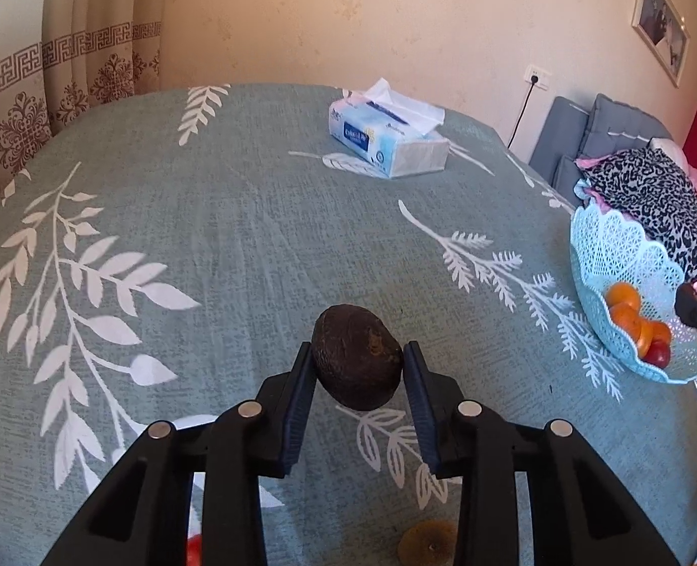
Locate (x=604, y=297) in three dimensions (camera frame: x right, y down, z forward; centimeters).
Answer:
(25.3, 1.7, 23.0)

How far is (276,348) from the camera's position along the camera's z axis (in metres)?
0.166

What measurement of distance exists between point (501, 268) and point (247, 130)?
317 millimetres

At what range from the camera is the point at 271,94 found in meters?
0.378

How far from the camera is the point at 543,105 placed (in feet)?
3.672

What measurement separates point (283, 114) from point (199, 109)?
0.120 metres

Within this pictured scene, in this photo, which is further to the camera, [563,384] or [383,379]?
[563,384]

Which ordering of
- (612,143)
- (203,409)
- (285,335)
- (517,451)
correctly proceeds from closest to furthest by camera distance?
1. (517,451)
2. (203,409)
3. (285,335)
4. (612,143)

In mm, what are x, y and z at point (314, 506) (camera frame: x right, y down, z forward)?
(-16, 102, 114)

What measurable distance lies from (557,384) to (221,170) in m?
0.337

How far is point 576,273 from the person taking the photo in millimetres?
213

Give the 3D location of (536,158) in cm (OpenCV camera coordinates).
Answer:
(97.7, -64.3, 130.7)

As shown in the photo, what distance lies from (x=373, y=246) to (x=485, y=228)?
5.18 inches

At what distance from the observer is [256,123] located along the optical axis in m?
0.338

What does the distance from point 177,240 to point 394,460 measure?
0.200 m

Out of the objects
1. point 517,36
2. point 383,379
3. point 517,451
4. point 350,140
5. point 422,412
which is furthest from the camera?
point 517,36

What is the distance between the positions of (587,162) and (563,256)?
135.4cm

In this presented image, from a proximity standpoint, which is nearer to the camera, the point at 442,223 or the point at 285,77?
the point at 442,223

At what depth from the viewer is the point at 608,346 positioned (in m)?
0.191

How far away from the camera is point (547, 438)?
6.0 centimetres

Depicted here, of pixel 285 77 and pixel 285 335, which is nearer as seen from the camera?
pixel 285 335

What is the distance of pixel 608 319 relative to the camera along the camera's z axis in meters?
0.165

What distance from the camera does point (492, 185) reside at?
350mm
